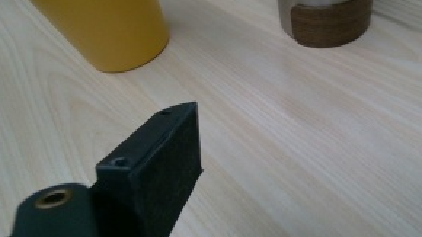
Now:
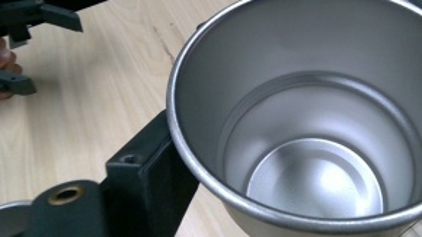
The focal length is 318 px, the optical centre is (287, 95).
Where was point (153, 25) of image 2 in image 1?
out of view
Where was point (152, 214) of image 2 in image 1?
on the gripper
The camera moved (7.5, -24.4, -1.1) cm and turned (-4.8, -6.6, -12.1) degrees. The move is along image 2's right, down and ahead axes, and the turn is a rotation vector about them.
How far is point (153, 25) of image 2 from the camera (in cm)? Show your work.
Same point in image 1: out of view, so can't triangulate
Depth by eye ≈ 46.2 cm
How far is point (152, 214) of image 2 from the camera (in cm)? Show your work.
Same point in image 1: it moves with the camera, so can't triangulate
Depth by eye ≈ 6.5 cm
